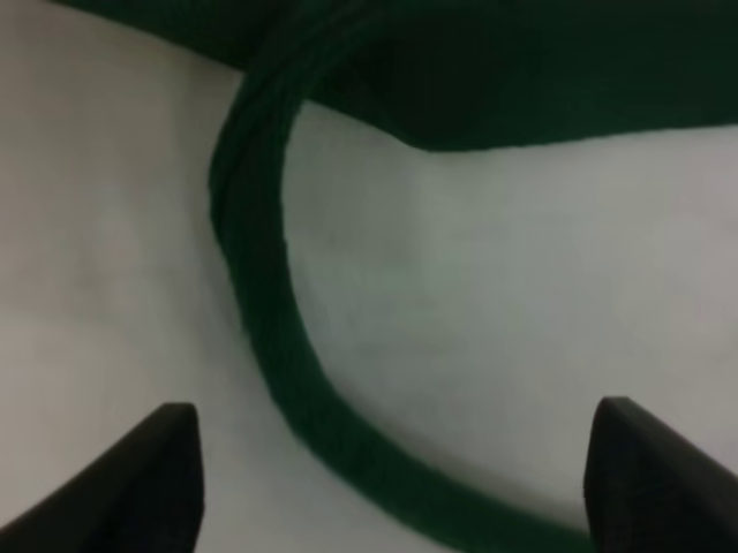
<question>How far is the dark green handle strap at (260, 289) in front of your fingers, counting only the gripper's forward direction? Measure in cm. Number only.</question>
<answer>9.5</answer>
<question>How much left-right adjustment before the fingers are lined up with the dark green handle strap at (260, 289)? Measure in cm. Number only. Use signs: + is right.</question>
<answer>-3.8</answer>
